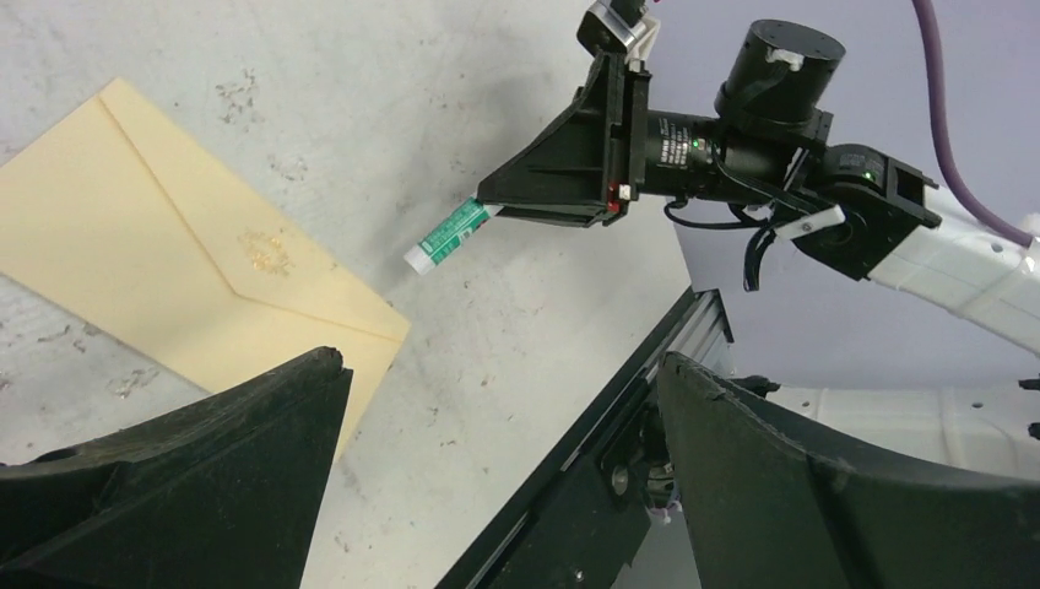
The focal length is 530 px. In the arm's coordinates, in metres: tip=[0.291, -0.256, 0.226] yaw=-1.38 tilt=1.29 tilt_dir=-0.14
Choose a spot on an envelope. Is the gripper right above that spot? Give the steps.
Envelope: pixel (142, 238)
Where the gripper would land: (215, 394)
Error right in the image ~ -0.047 m
Error up in the image ~ 0.075 m
Image right, in the arm's axes = (cos(yaw), sin(yaw)) = (cos(-1.38), sin(-1.38)) = (0.190, -0.982)
Image up, in the arm's axes = (-sin(yaw), cos(yaw)) = (0.982, 0.190)
Move = error right * image right + error up * image up = -0.047 * (0.190, -0.982) + 0.075 * (0.982, 0.190) = (0.065, 0.060) m
New position = tip + move = (0.291, -0.256) + (0.065, 0.060) = (0.356, -0.196) m
Length of the move = sqrt(0.065**2 + 0.060**2) = 0.088 m
Lined up (within 0.02 m)? 0.088 >= 0.02, so no
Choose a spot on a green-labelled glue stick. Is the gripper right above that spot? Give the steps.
Green-labelled glue stick: pixel (471, 215)
Where the gripper would land: (215, 394)
Error right in the image ~ 0.113 m
Error up in the image ~ 0.120 m
Image right, in the arm's axes = (cos(yaw), sin(yaw)) = (cos(-1.38), sin(-1.38)) = (0.190, -0.982)
Image up, in the arm's axes = (-sin(yaw), cos(yaw)) = (0.982, 0.190)
Move = error right * image right + error up * image up = 0.113 * (0.190, -0.982) + 0.120 * (0.982, 0.190) = (0.139, -0.088) m
New position = tip + move = (0.291, -0.256) + (0.139, -0.088) = (0.430, -0.344) m
Length of the move = sqrt(0.139**2 + (-0.088)**2) = 0.165 m
Lined up (within 0.02 m)? 0.165 >= 0.02, so no
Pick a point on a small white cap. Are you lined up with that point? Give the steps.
Small white cap: pixel (417, 258)
Where the gripper would land: (215, 394)
Error right in the image ~ 0.089 m
Error up in the image ~ 0.089 m
Image right, in the arm's axes = (cos(yaw), sin(yaw)) = (cos(-1.38), sin(-1.38)) = (0.190, -0.982)
Image up, in the arm's axes = (-sin(yaw), cos(yaw)) = (0.982, 0.190)
Move = error right * image right + error up * image up = 0.089 * (0.190, -0.982) + 0.089 * (0.982, 0.190) = (0.104, -0.070) m
New position = tip + move = (0.291, -0.256) + (0.104, -0.070) = (0.395, -0.326) m
Length of the move = sqrt(0.104**2 + (-0.070)**2) = 0.125 m
Lined up (within 0.02 m)? 0.125 >= 0.02, so no
